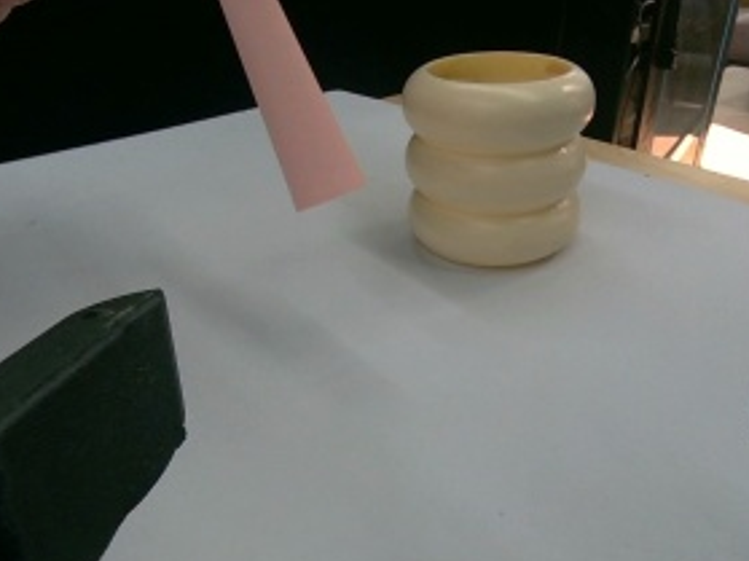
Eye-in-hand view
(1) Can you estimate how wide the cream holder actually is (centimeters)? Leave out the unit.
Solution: 9.6
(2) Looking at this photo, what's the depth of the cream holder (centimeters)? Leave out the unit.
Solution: 27.8
